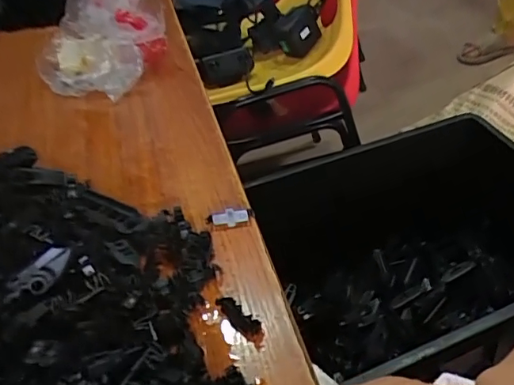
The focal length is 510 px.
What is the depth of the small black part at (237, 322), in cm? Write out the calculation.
Opposite edges: (216, 299), (262, 338)
Actual span ≈ 3.8 cm
Span in the image = √((262 − 216)² + (338 − 299)²) = 60 px
Distance = focal length × actual span / span in the image = 510 × 3.8 / 60 = 32.3 cm
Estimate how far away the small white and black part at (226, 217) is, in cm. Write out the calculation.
Opposite edges: (206, 217), (251, 217)
Actual span ≈ 3.3 cm
Span in the image = 251 − 206 = 45 px
Distance = focal length × actual span / span in the image = 510 × 3.3 / 45 = 37.4 cm
